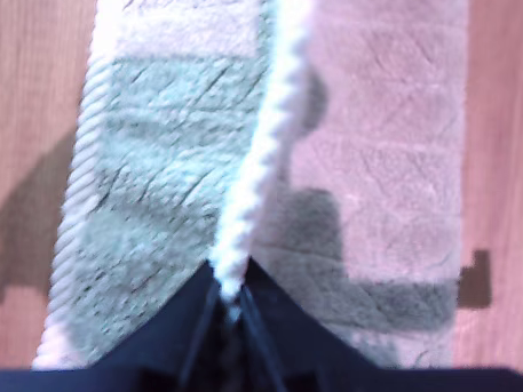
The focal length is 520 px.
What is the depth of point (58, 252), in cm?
20.7
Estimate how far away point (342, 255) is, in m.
0.178
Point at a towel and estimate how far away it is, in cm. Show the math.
Position in the image: (210, 146)
Endpoints: (80, 115), (461, 129)
Size in pixels = √((461 − 80)² + (129 − 115)²) = 381 px
Physical size ≈ 14.2 cm
Distance from the camera = focal length × physical size ÷ size in pixels = 520 × 14.2 ÷ 381 = 19.4 cm
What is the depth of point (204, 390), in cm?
9.6
